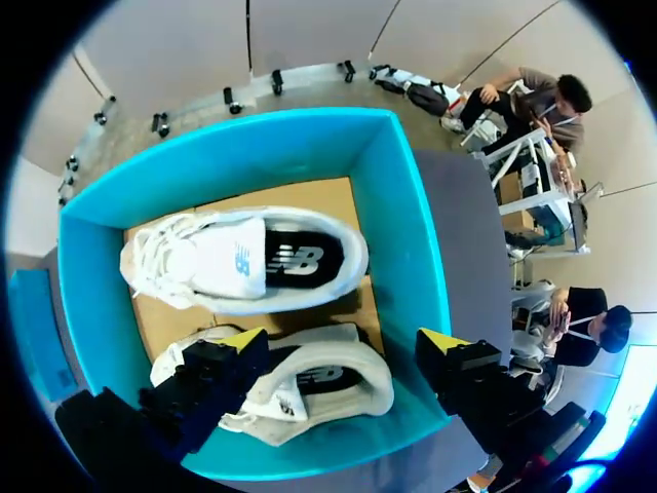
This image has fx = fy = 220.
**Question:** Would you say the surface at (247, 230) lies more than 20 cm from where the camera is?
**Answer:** no

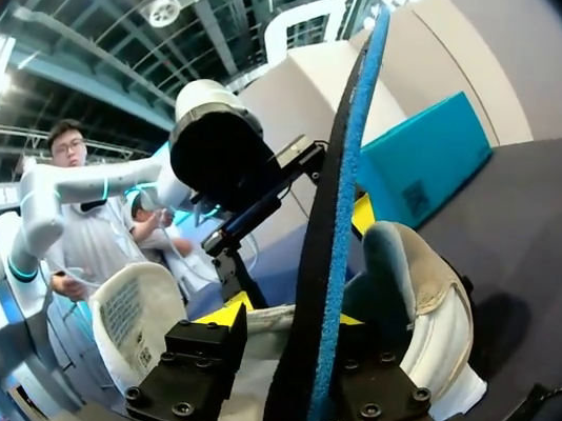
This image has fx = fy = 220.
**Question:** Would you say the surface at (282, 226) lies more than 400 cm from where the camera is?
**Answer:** no

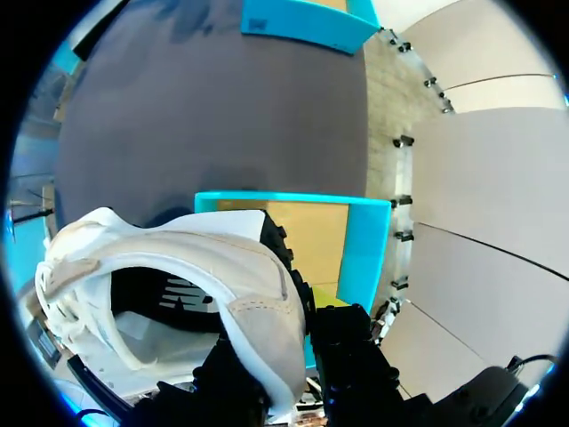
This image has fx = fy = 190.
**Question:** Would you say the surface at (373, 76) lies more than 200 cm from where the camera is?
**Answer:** no

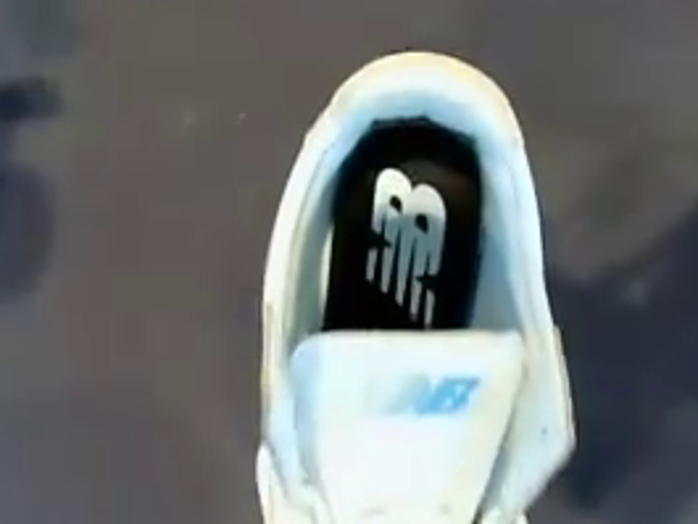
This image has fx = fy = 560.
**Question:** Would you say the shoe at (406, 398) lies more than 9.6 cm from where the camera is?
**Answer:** yes

